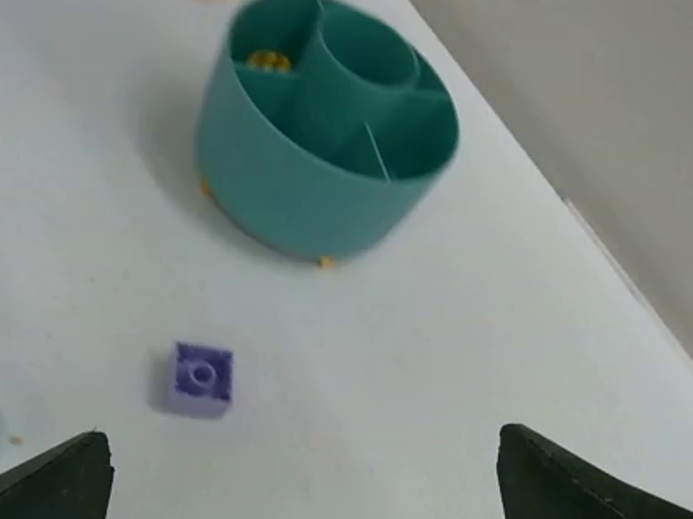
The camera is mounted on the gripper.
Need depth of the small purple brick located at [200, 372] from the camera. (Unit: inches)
14 inches
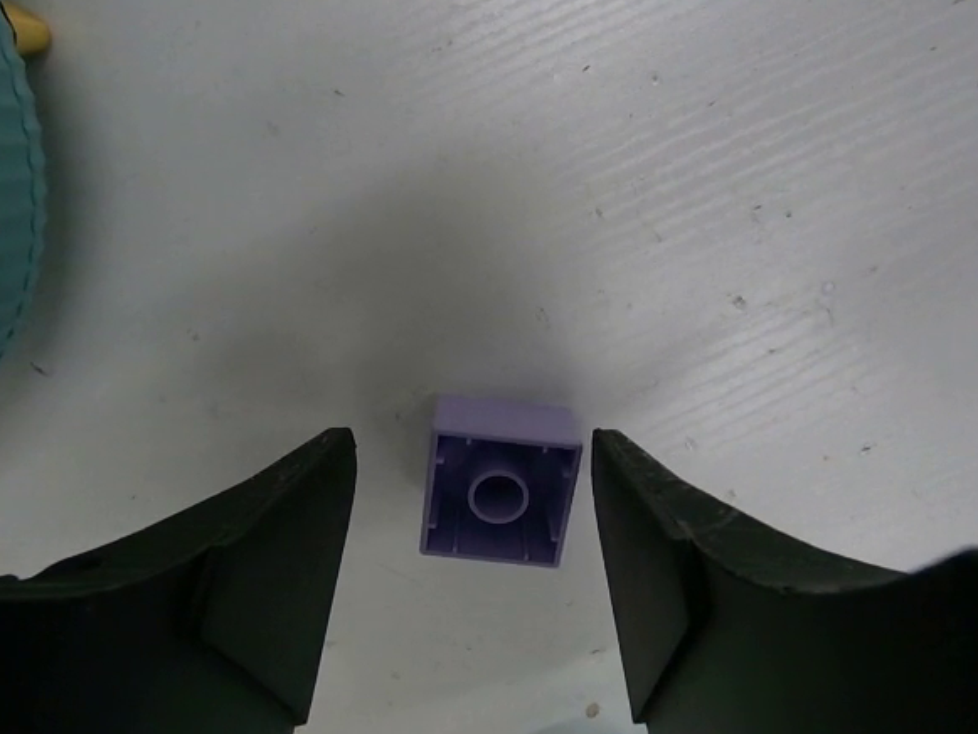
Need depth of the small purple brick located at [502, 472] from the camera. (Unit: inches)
6 inches
